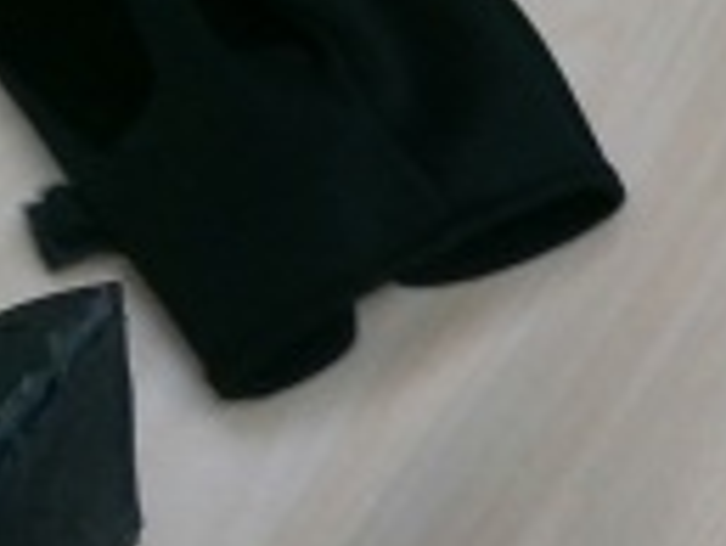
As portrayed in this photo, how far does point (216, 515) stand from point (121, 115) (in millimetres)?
73

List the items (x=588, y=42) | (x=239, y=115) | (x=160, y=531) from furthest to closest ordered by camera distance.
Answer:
(x=588, y=42), (x=239, y=115), (x=160, y=531)

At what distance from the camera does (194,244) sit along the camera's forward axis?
206 millimetres

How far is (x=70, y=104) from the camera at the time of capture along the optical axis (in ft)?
0.74

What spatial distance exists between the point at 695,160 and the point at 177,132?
10.2cm

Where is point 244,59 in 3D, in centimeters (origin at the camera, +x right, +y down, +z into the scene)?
(-2.2, -4.0, 23.0)

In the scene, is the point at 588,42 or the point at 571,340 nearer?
the point at 571,340

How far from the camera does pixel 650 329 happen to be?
22.3 cm

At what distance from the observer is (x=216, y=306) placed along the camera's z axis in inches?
7.94

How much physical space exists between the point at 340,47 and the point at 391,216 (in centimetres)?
4.5

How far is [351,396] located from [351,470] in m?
0.01

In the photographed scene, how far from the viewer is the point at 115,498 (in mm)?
96

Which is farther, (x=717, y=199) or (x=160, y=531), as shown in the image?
(x=717, y=199)

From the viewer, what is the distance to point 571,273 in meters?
0.23

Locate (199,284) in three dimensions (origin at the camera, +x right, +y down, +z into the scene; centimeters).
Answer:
(-2.6, 0.2, 20.3)

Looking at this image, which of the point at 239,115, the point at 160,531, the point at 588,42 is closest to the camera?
the point at 160,531

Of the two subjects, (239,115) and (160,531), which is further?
(239,115)

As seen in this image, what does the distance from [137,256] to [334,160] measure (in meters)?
0.04

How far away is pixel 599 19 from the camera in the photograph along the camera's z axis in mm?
258

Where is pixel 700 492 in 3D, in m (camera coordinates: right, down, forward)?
(0.059, 0.038, 0.209)

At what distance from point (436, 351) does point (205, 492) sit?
4.7 centimetres

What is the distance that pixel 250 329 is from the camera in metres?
0.20

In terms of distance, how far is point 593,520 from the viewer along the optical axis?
0.672 feet
